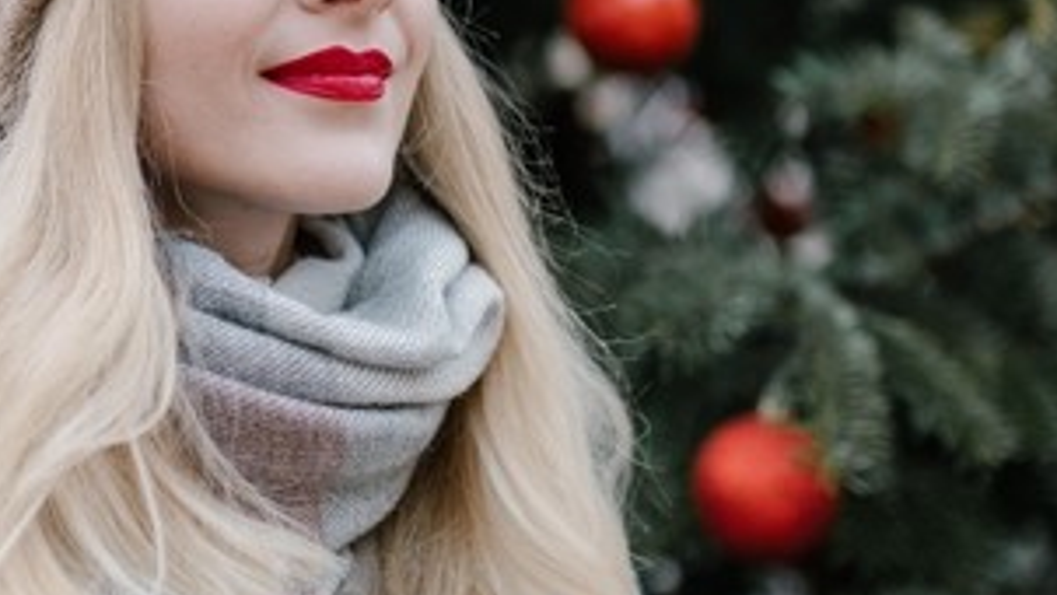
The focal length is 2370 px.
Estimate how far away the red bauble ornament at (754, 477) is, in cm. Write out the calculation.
Edges: (763, 411), (763, 562)
True size ≈ 12.6 cm
Apparent size = 562 - 411 = 151 px
Distance from the camera = focal length * true size / apparent size = 2370 * 12.6 / 151 = 197.8 cm
